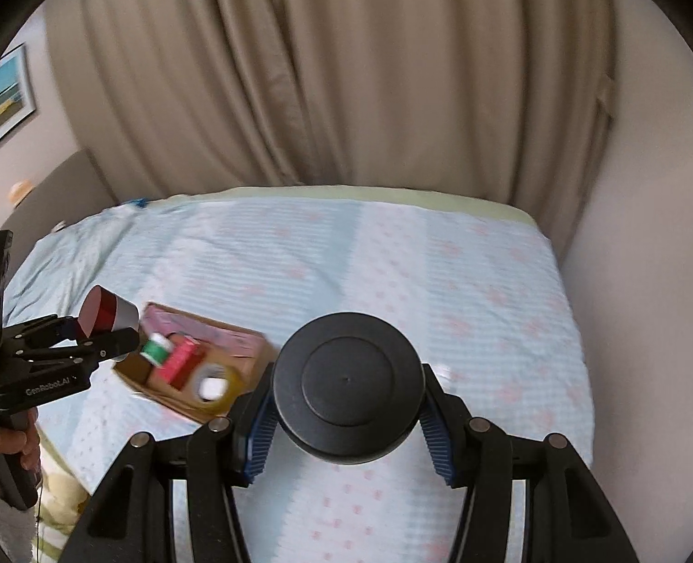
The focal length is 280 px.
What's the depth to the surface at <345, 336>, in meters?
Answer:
Approx. 0.091 meters.
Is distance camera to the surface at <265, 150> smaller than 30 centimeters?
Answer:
No.
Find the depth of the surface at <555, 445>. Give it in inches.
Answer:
Approx. 2.1 inches.
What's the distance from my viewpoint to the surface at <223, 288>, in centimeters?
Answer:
Approx. 59.7 centimeters.
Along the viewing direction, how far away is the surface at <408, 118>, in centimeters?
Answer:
Approx. 64.7 centimeters.
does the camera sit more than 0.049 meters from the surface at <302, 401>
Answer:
Yes.
